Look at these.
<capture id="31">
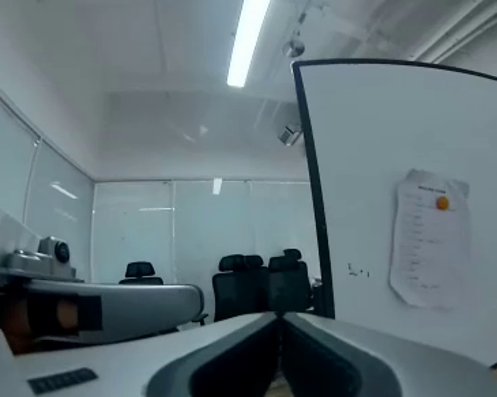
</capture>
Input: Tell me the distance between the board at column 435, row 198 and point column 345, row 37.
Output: Approximately 2.74 m.
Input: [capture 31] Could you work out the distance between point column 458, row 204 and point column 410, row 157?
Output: About 0.16 m, straight-line.
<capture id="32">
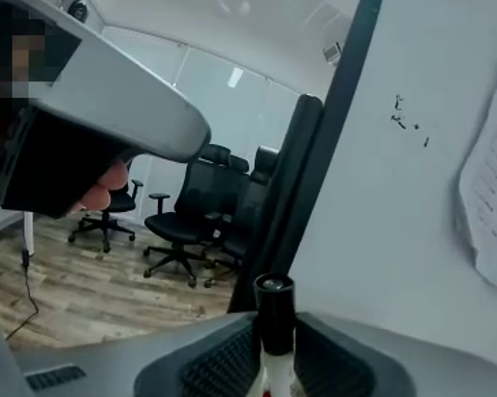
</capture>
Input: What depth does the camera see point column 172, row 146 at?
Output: It's about 0.08 m away.
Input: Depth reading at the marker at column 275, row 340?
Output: Depth: 0.09 m.
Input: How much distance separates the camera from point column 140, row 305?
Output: It's roughly 1.25 m from the lens.
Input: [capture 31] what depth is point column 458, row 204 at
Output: I'd say 0.32 m.
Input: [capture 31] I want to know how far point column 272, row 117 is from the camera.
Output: Point column 272, row 117 sits about 3.52 m away.
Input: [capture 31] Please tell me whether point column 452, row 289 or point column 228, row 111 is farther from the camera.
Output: Point column 228, row 111, I'd say.
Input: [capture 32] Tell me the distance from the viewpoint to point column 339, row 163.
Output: About 0.15 m from the camera.
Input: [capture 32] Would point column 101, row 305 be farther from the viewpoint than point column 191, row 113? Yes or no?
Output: yes
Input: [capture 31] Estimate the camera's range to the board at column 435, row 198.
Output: That's 0.34 m.
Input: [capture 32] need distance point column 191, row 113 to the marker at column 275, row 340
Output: Roughly 0.11 m in a straight line.
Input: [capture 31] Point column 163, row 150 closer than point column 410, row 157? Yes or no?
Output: no
